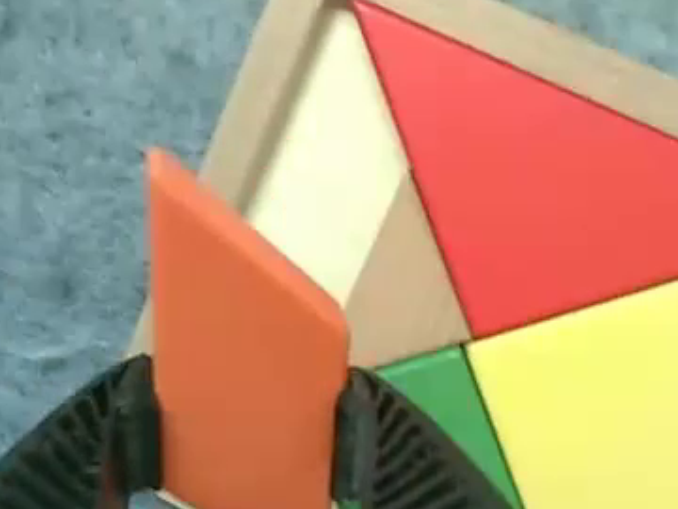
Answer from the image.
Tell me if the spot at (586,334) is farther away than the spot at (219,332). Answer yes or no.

yes

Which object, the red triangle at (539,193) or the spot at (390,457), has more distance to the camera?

the red triangle at (539,193)

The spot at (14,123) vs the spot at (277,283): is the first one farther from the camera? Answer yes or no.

yes

